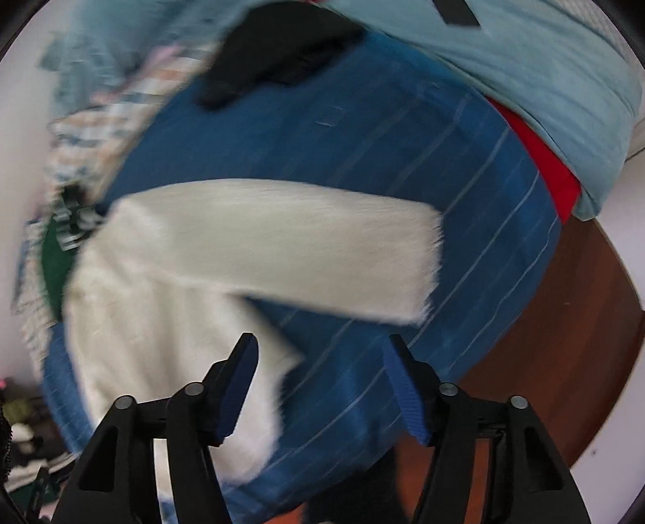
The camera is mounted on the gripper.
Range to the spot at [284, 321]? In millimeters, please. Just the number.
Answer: 241
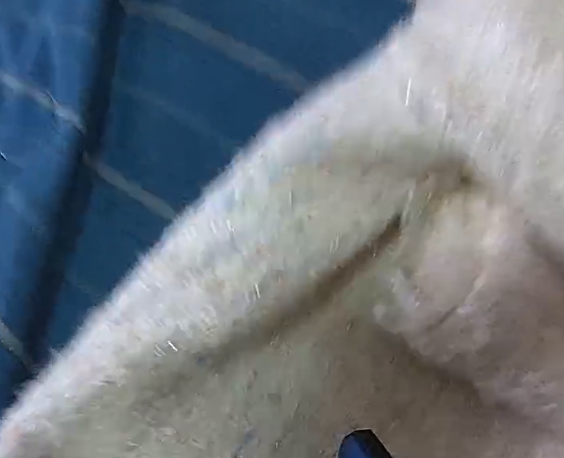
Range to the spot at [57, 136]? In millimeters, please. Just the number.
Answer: 152
